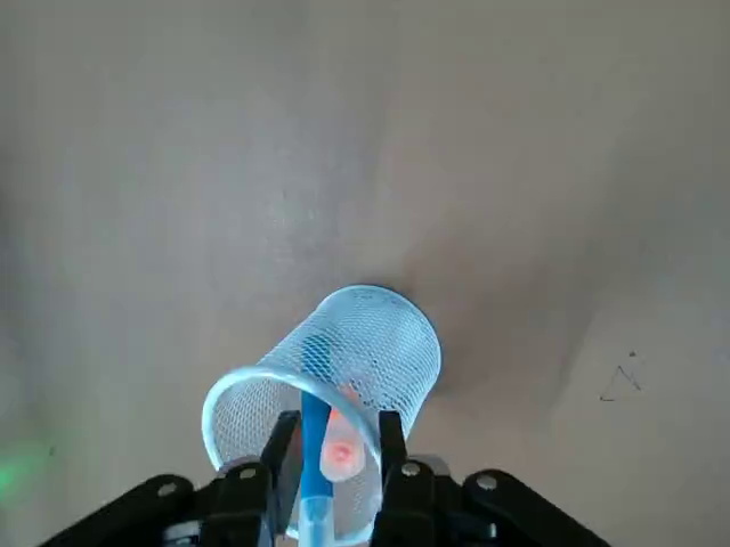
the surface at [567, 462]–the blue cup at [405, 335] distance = 11.9 cm
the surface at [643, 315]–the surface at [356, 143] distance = 15.9 cm
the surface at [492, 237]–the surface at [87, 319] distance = 33.5 cm
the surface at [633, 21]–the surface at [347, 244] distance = 15.9 cm
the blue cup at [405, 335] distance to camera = 22.3 cm
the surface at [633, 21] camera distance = 16.6 cm
